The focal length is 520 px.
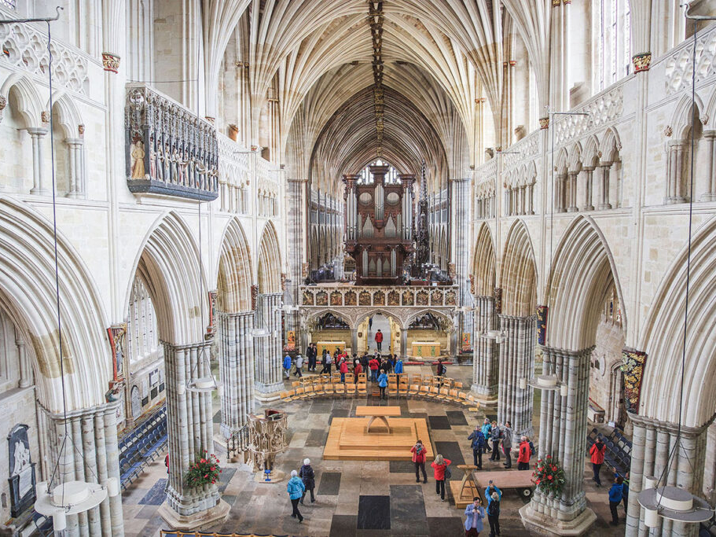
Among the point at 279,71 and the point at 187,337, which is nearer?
the point at 187,337

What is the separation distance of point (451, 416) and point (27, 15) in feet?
57.3

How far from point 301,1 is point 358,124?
30.5 meters

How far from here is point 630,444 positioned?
49.6ft

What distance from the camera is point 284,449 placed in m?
16.5

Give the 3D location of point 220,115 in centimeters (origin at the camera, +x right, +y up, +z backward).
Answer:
(-462, 512, -1759)

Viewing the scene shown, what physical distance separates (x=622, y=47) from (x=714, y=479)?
32.7 feet

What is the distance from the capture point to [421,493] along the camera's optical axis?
1384cm

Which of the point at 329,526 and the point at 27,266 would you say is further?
the point at 329,526

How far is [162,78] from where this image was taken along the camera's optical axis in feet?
41.7

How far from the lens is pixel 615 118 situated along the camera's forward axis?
955 centimetres

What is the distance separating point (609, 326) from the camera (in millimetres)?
17871

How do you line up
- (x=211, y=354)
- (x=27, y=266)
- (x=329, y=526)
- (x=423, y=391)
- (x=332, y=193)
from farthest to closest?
(x=332, y=193)
(x=211, y=354)
(x=423, y=391)
(x=329, y=526)
(x=27, y=266)

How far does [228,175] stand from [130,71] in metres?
4.34

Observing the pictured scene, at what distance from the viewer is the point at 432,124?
3546 centimetres

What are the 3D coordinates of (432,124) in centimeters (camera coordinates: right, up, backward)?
(506, 975, -3546)

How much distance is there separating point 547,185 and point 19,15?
36.4 feet

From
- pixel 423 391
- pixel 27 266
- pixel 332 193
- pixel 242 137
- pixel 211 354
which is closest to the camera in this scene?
pixel 27 266

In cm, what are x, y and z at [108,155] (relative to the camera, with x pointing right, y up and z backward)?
(-428, 194, -896)

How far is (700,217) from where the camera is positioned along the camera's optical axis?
695 centimetres

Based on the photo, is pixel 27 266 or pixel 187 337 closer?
pixel 27 266

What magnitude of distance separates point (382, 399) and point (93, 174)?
16.0 meters

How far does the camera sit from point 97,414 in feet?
27.9
